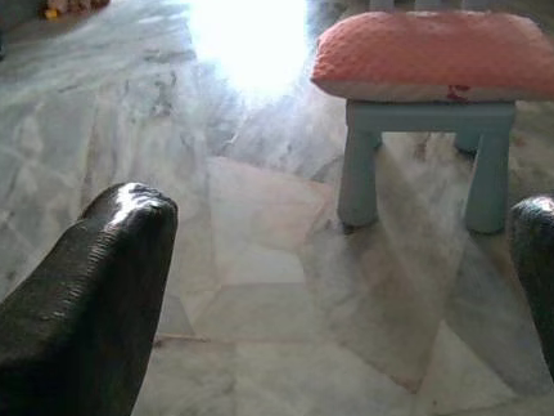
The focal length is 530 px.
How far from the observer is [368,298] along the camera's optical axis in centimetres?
96.5

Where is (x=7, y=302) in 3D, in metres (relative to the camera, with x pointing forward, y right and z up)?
(0.068, -0.034, -0.012)

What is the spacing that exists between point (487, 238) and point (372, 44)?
0.447m

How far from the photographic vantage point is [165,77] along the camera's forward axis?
160.8 cm

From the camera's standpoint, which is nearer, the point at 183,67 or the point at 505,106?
the point at 505,106

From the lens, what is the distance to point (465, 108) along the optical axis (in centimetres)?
86.1

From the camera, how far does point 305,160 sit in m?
1.259

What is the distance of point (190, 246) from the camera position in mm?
1116

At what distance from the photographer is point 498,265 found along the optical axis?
3.202 ft

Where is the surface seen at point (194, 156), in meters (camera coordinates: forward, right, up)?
(1.325, -0.201, 0.128)

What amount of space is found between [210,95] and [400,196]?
66.1 centimetres

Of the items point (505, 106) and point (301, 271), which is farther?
point (301, 271)

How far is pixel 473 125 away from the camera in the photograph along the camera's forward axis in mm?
870

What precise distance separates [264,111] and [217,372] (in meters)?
0.748

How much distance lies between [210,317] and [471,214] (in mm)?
543

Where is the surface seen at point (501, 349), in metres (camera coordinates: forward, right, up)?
(0.867, 0.378, -0.237)

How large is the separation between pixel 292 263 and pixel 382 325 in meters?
0.220

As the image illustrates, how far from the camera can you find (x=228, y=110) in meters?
1.450

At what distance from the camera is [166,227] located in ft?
0.318

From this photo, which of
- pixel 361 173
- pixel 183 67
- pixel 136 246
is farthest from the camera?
pixel 183 67

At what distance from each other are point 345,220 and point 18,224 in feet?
2.430

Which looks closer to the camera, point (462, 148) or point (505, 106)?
point (505, 106)

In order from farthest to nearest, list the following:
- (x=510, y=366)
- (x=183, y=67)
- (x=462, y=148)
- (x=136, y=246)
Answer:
(x=183, y=67)
(x=462, y=148)
(x=510, y=366)
(x=136, y=246)
